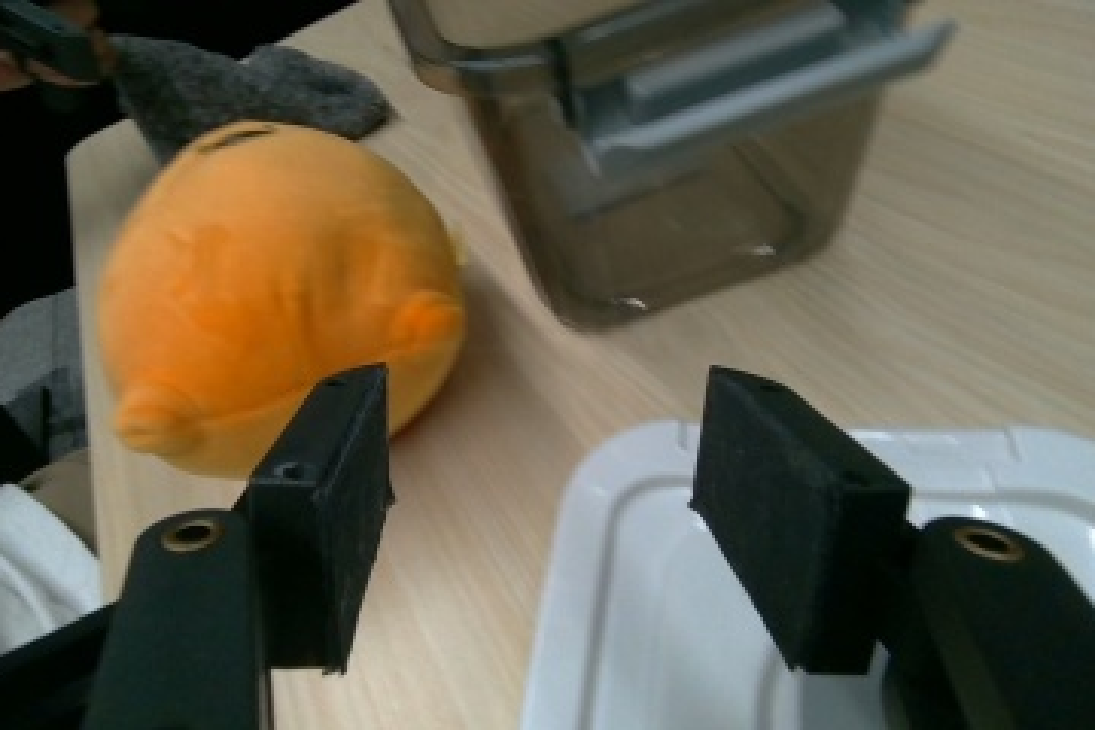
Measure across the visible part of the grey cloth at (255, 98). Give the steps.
Physical span ≈ 16.3 cm
Endpoints: (120, 98), (384, 98)
Span in pixels = 384 - 120 = 264 px
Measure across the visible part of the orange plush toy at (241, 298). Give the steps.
Physical span ≈ 11.8 cm
Endpoints: (100, 322), (457, 264)
Span in pixels = √((457 - 100)² + (322 - 264)²) = 362 px
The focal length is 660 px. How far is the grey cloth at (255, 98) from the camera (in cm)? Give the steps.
Depth = focal length × physical span / span in pixels = 660 × 16.3 / 264 = 40.8 cm
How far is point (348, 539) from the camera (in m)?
0.078
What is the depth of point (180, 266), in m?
0.201
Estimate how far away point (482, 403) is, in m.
0.265
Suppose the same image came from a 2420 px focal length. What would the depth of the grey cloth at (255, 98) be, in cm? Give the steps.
Depth = focal length × physical span / span in pixels = 2420 × 16.3 / 264 = 149.4 cm
